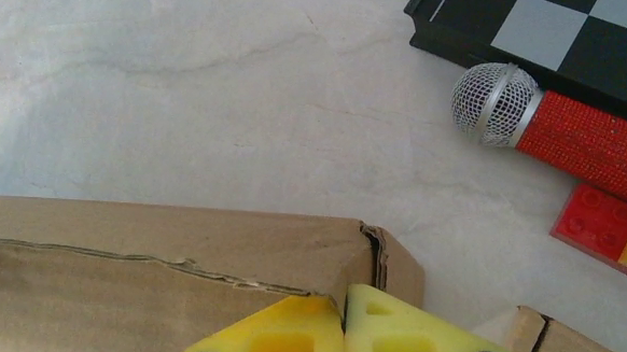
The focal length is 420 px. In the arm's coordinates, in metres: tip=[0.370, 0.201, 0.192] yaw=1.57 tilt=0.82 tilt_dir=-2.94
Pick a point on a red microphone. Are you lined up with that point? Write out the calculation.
Red microphone: pixel (568, 132)
Where the gripper would land if lowered vertically: (406, 303)
Error right in the picture ≈ 0.095 m
Error up in the picture ≈ 0.085 m
Picture right, in the arm's axes = (cos(yaw), sin(yaw)) = (cos(1.57), sin(1.57)) = (0.001, 1.000)
Picture up, in the arm's axes = (-sin(yaw), cos(yaw)) = (-1.000, 0.001)
Move = error right · picture right + error up · picture up = 0.095 · (0.001, 1.000) + 0.085 · (-1.000, 0.001) = (-0.085, 0.095) m
Goal = tip + move = (0.370, 0.201) + (-0.085, 0.095) = (0.285, 0.296) m
Distance to move = √((-0.085)² + 0.095²) = 0.127 m
Lined up (within 0.02 m)? 0.127 ≥ 0.02, so no
